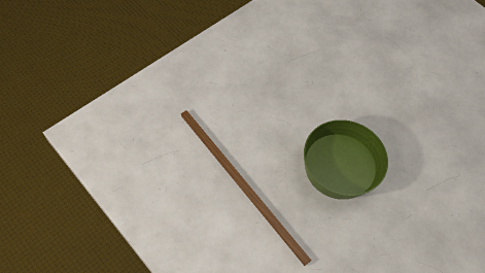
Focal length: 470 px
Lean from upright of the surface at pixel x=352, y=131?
14°
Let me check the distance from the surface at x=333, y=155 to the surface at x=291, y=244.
14cm
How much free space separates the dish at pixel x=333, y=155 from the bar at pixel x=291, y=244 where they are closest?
7cm
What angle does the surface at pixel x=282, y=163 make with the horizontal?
0°
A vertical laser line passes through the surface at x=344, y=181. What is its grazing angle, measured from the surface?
90°
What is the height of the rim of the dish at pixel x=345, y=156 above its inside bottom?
3cm
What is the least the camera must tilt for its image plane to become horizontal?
30°
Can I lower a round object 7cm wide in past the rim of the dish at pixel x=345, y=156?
yes
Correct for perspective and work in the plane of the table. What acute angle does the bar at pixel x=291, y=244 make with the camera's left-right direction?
52°
